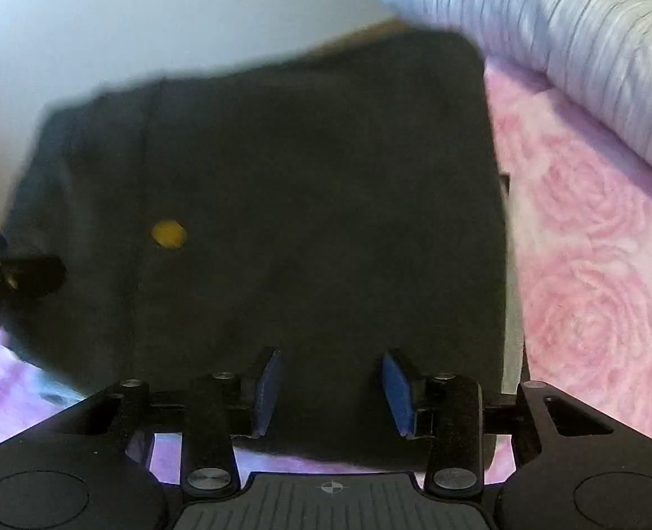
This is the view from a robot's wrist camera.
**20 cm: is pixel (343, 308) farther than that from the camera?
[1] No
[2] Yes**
1

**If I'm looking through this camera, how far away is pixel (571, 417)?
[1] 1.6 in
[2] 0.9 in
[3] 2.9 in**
3

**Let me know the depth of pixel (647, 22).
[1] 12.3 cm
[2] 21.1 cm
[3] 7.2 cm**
2

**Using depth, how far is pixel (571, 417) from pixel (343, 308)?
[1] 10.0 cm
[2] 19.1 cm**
1

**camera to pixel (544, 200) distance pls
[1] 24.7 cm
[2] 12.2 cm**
1

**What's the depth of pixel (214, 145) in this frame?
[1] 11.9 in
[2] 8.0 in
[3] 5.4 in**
2

